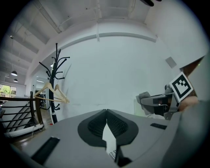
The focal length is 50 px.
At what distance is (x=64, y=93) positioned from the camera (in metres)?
0.576

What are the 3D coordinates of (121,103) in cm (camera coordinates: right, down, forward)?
(17.2, 19.9, 50.0)

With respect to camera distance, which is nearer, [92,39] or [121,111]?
[121,111]

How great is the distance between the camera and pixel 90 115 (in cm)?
7.7

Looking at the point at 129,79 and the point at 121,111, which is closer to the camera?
the point at 121,111

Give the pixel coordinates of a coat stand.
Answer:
[52, 80]

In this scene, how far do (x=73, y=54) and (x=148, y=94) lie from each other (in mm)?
1032

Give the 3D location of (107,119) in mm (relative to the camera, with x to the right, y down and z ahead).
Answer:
(3, 80, 98)

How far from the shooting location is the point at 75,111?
525mm

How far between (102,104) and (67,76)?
61.9 cm

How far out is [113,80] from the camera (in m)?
0.550

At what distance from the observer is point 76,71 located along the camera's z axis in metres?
0.613

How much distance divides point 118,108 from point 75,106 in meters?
0.516

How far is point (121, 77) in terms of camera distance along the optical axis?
0.549 meters

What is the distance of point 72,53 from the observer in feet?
2.253

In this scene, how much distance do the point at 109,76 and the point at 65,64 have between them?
75.5cm

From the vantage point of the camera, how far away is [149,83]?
512 mm

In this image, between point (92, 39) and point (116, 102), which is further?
point (92, 39)
